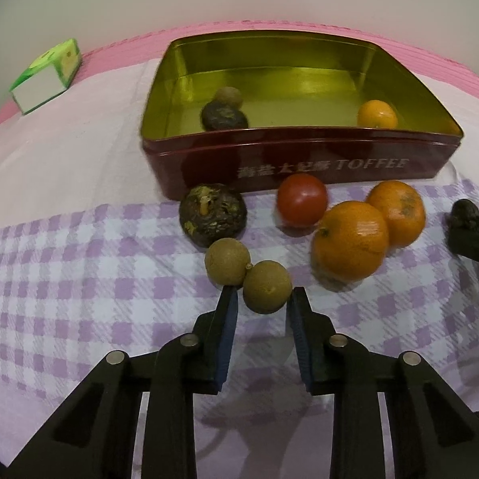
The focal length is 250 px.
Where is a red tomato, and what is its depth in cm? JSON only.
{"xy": [302, 195], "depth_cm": 13.1}
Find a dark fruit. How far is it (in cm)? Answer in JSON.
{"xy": [213, 212], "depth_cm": 12.6}
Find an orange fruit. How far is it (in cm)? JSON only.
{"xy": [351, 237], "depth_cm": 10.9}
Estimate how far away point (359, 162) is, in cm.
14.8
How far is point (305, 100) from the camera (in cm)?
21.2
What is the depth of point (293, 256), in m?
0.141
